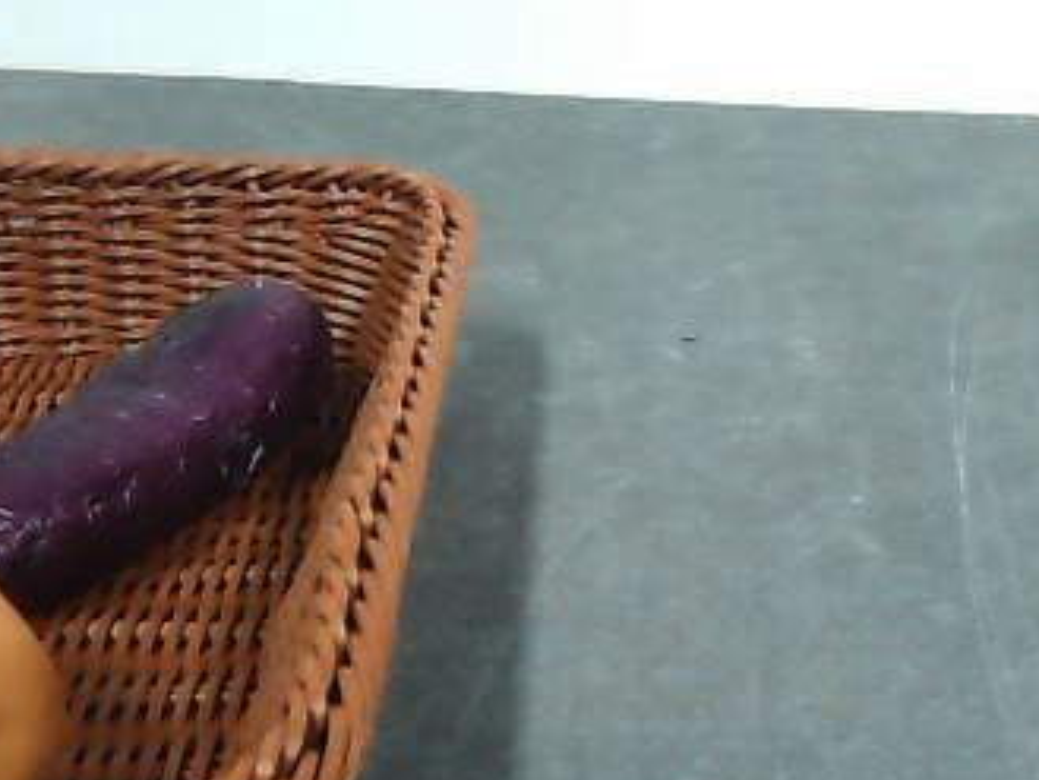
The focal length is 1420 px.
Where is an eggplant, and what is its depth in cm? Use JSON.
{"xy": [181, 418], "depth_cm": 33.2}
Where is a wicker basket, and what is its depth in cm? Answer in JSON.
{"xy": [222, 664], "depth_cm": 31.8}
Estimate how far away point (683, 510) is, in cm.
40.1
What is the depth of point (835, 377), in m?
0.474
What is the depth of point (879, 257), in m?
0.565
